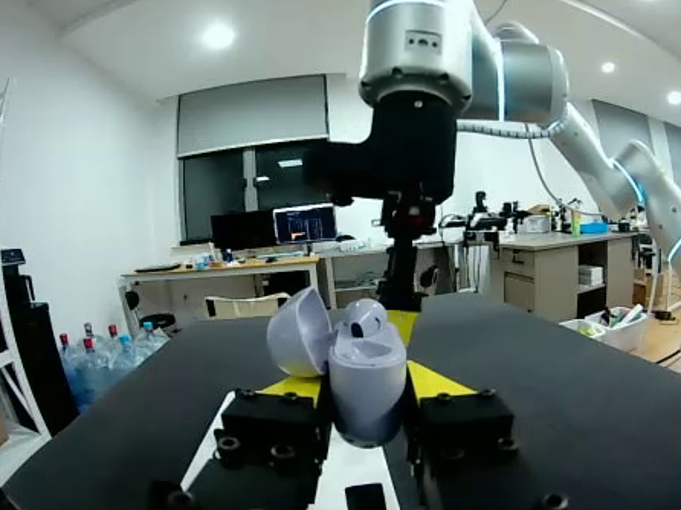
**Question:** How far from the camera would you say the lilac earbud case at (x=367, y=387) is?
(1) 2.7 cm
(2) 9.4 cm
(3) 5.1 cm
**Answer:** (2) 9.4 cm

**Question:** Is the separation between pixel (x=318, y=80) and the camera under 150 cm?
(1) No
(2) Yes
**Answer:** (1) No

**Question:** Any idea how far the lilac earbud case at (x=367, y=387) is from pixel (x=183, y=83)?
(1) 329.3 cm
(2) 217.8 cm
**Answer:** (1) 329.3 cm

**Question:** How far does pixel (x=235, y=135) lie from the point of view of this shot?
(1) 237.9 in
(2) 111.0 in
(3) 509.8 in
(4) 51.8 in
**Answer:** (2) 111.0 in

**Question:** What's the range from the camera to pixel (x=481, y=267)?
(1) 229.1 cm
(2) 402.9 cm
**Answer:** (1) 229.1 cm

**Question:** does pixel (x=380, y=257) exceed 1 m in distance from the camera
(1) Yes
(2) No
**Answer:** (1) Yes

